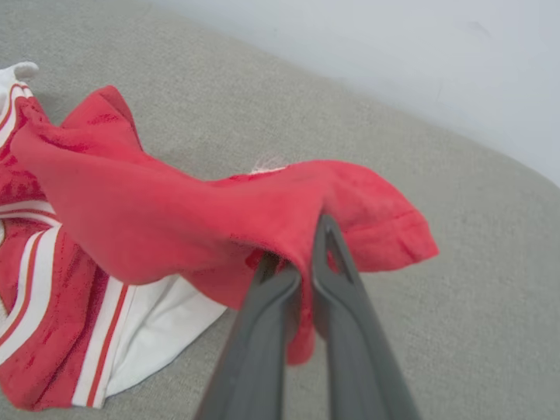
What distance separates pixel x=113, y=291 from the camera?
A: 0.127 m
B: 0.064 m
C: 0.250 m
C
From this vantage point, how far off is pixel x=512, y=234?
A: 0.370 m
B: 0.208 m
C: 0.117 m
D: 0.066 m
A
What's the depth of pixel x=483, y=45 in this frame?
A: 1.443 m
B: 1.013 m
C: 0.499 m
D: 0.711 m
C
please estimate depth for pixel x=523, y=213
A: 0.234 m
B: 0.395 m
C: 0.669 m
D: 1.133 m
B
Could you check which is nearer to the camera, pixel x=479, y=168 or pixel x=245, y=133?
A: pixel x=245, y=133
B: pixel x=479, y=168
A
What depth does the camera see pixel x=158, y=13 at?
A: 1.793 m
B: 0.916 m
C: 0.468 m
C
Estimate how far pixel x=245, y=133 lies from pixel x=113, y=291 in the physical scene.
A: 0.183 m
B: 0.126 m
C: 0.087 m
A
